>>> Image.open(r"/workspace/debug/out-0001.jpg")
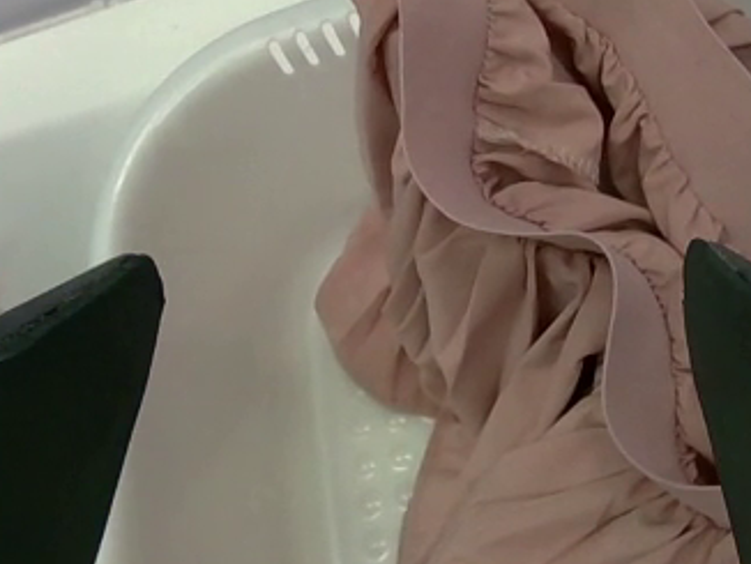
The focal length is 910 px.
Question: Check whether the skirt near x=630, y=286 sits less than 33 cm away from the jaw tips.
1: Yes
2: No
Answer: 1

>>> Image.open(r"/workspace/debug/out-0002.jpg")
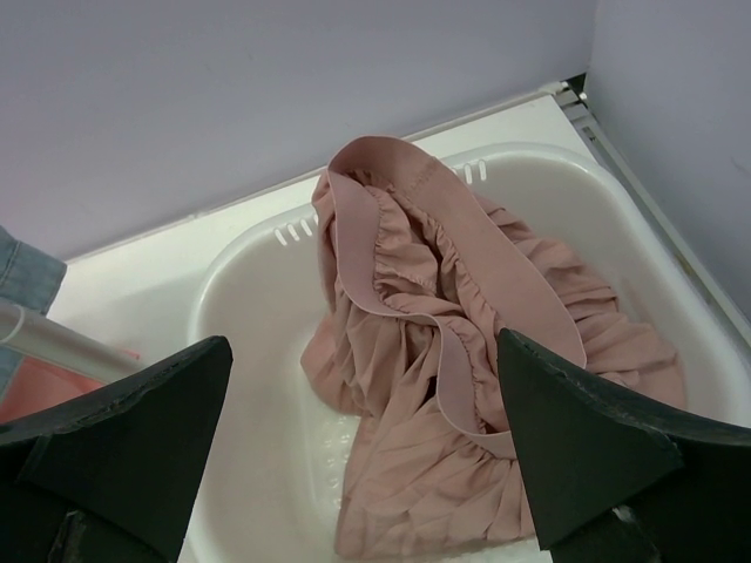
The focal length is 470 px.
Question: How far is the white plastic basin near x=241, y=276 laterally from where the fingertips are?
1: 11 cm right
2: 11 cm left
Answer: 2

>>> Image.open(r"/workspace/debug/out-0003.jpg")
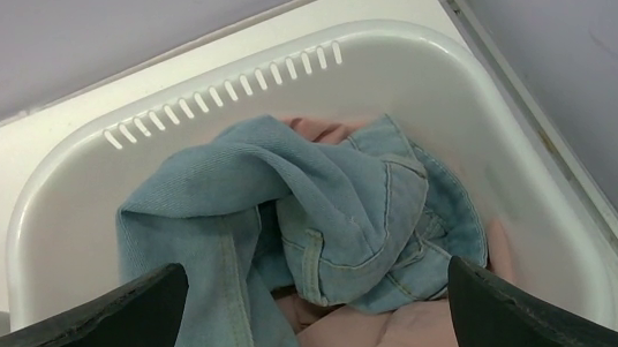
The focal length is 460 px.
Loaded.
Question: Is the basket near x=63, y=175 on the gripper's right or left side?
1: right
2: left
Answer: 2

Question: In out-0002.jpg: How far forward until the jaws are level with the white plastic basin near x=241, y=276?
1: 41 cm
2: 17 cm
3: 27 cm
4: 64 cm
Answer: 2

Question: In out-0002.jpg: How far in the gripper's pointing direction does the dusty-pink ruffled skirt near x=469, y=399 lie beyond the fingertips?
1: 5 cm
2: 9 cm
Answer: 1

